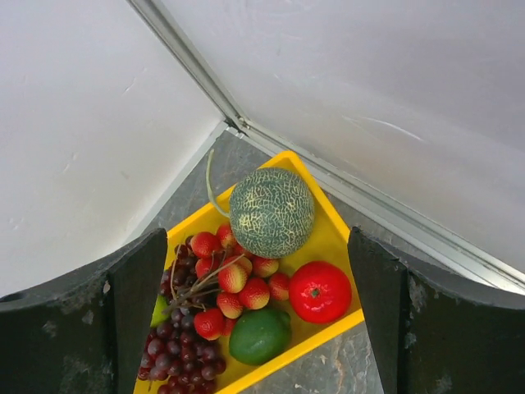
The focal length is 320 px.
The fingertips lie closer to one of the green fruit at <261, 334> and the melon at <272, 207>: the melon.
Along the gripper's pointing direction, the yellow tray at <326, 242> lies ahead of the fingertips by 157 mm.
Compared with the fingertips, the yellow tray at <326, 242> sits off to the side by 97 mm to the right.
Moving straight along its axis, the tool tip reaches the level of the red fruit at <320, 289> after 71 mm.
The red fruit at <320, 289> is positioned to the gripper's right.
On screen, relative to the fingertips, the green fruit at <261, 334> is lower.
